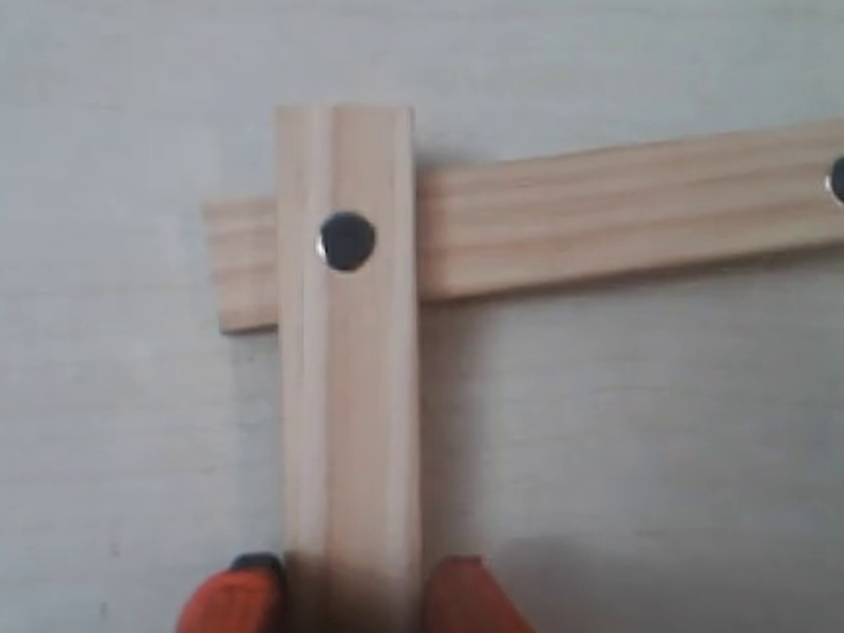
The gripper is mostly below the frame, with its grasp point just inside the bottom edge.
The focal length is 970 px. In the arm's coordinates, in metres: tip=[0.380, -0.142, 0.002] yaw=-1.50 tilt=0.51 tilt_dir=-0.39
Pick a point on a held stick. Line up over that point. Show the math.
Held stick: at (350, 511)
Where the gripper would land: (349, 617)
Gap right in the picture ≈ -0.005 m
Gap up in the picture ≈ 0.014 m
Picture right, in the arm's axes = (cos(yaw), sin(yaw)) = (cos(-1.50), sin(-1.50)) = (0.071, -0.997)
Picture up, in the arm's axes = (-sin(yaw), cos(yaw)) = (0.997, 0.071)
Move = gap right × picture right + gap up × picture up = -0.005 × (0.071, -0.997) + 0.014 × (0.997, 0.071) = (0.014, 0.006) m
New position = tip + move = (0.380, -0.142) + (0.014, 0.006) = (0.394, -0.136) m
Distance to move = √(0.014² + 0.006²) = 0.015 m
Already lined up (within 0.02 m)? 0.015 < 0.02, so yes
